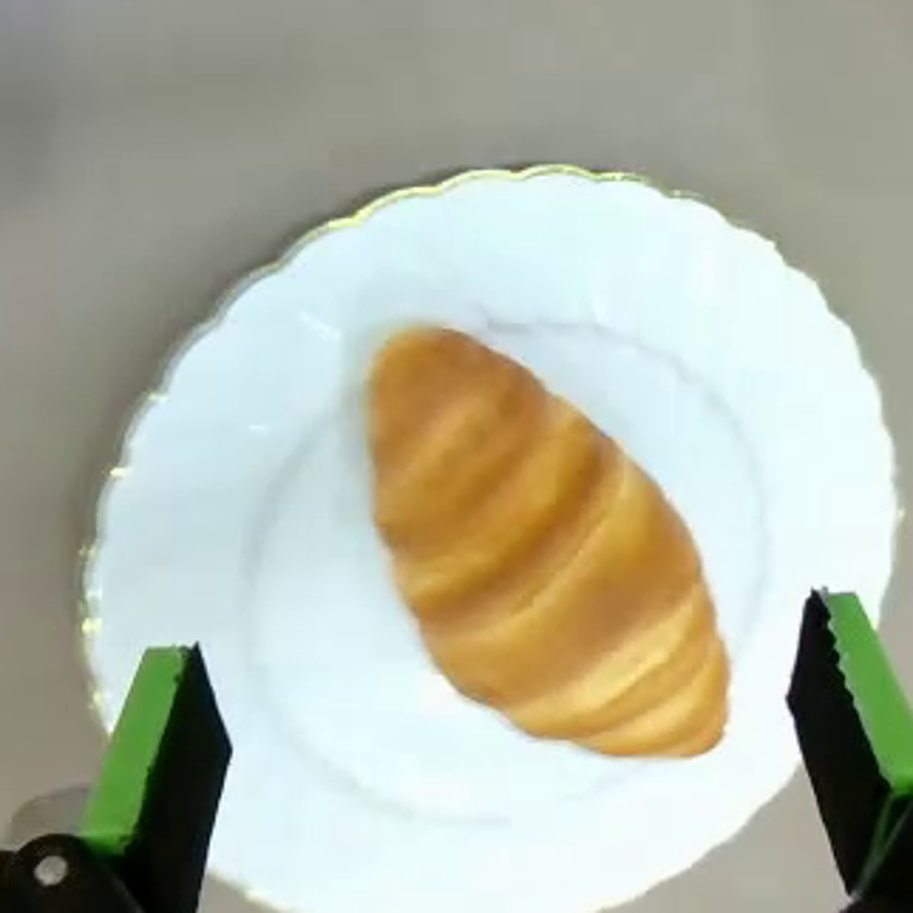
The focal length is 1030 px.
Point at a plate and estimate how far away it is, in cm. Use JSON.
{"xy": [392, 815], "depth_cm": 27.1}
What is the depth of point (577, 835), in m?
0.286
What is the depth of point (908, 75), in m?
0.267
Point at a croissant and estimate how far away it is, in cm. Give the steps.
Position in the image: (548, 574)
Edges: (413, 612), (656, 490)
Size in pixels = sqrt((656 - 413)^2 + (612 - 490)^2) = 272 px
Physical size ≈ 6.4 cm
Depth = focal length * physical size / size in pixels = 1030 * 6.4 / 272 = 24.2 cm
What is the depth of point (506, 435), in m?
0.226
